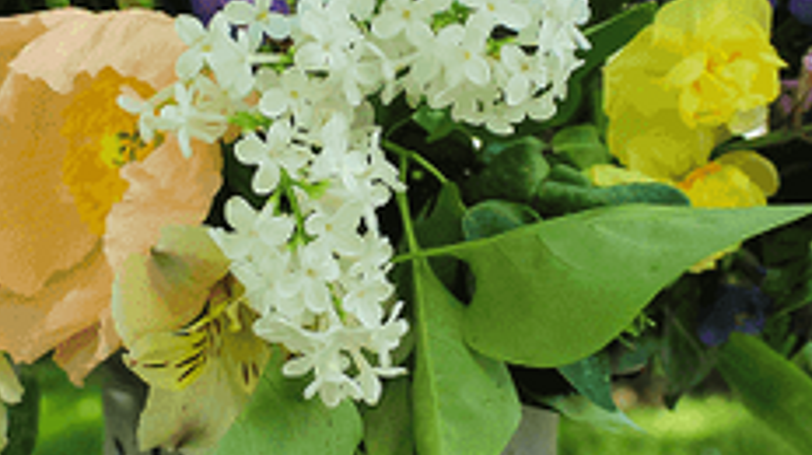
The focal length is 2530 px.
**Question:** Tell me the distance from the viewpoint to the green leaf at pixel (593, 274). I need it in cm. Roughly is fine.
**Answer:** 61 cm.

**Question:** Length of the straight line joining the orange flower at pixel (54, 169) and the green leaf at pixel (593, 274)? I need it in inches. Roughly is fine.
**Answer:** 6 in.

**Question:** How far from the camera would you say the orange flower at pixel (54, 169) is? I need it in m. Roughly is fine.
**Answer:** 0.65 m.

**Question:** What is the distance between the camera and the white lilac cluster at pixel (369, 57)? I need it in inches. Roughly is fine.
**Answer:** 24 in.

